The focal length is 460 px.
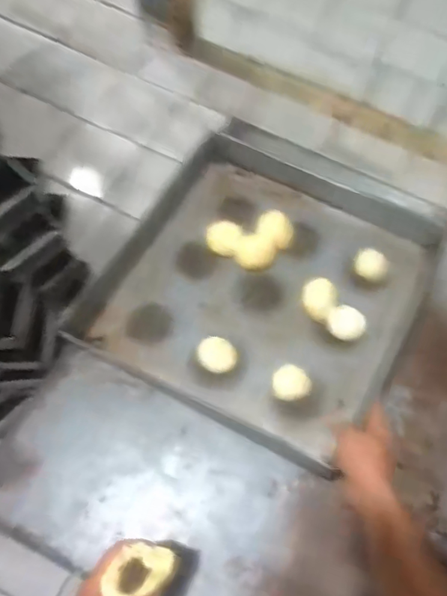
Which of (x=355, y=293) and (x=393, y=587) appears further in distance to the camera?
(x=355, y=293)

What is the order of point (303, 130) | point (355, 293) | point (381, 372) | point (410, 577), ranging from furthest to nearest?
point (303, 130)
point (355, 293)
point (381, 372)
point (410, 577)

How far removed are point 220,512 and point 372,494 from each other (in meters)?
0.263

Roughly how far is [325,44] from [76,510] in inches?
97.13

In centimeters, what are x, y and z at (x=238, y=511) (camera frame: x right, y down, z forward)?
(2.1, 31.4, 65.0)

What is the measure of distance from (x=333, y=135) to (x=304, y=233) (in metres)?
1.182

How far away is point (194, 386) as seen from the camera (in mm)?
702

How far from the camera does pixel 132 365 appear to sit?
71.7cm

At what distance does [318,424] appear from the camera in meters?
0.644

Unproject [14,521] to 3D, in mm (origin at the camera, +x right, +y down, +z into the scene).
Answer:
(-295, 316, 648)

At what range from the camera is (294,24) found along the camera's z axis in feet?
8.080

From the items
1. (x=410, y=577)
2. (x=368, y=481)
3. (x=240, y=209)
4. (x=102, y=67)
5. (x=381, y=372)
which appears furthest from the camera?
(x=102, y=67)

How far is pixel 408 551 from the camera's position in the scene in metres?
0.417

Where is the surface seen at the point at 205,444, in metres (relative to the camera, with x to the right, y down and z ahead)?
(-0.028, 0.220, 0.677)

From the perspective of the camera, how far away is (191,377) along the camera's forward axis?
0.707 meters

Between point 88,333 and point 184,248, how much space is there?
209mm

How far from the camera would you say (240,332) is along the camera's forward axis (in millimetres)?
725

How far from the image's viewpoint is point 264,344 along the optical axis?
0.712 meters

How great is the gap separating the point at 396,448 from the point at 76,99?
1.988m

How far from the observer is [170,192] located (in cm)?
83.5

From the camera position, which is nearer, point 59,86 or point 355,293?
point 355,293

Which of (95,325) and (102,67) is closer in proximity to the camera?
(95,325)

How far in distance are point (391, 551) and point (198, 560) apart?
29.9 cm
